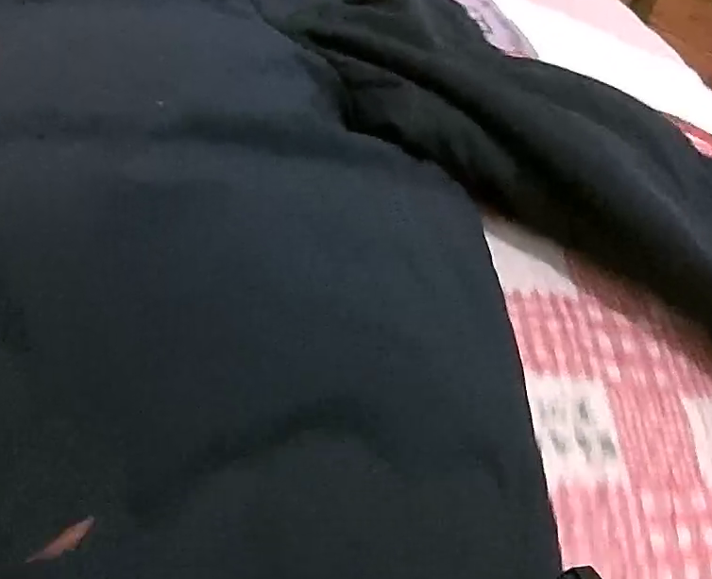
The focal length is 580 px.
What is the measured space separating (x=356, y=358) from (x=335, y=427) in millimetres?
20

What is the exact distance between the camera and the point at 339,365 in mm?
137

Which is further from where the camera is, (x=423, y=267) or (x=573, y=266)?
(x=573, y=266)

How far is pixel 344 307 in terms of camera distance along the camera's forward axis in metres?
0.15

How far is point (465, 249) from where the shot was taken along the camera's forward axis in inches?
7.26

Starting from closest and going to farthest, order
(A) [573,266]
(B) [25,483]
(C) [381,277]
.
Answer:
(B) [25,483] < (C) [381,277] < (A) [573,266]

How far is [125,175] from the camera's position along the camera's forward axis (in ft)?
0.53

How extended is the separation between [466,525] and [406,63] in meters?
0.17

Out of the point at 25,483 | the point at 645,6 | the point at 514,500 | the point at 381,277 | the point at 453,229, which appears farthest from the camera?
the point at 645,6

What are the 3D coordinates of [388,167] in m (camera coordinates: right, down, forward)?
(0.011, -0.043, 0.199)

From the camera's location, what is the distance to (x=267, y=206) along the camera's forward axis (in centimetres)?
16.5

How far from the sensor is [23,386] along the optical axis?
0.12m

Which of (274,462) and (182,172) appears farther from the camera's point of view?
(182,172)

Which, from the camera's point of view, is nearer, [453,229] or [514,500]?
[514,500]

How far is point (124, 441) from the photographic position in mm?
114

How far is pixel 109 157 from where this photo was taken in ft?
0.54

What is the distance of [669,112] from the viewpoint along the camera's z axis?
0.43 m

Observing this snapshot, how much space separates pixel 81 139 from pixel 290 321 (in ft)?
0.31

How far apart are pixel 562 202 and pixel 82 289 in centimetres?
17.0

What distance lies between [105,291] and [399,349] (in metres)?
0.07

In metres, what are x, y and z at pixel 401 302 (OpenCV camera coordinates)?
(0.012, 0.003, 0.158)

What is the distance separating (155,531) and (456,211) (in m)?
0.14

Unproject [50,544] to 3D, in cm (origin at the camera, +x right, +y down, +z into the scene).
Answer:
(-6.2, 5.0, 9.8)
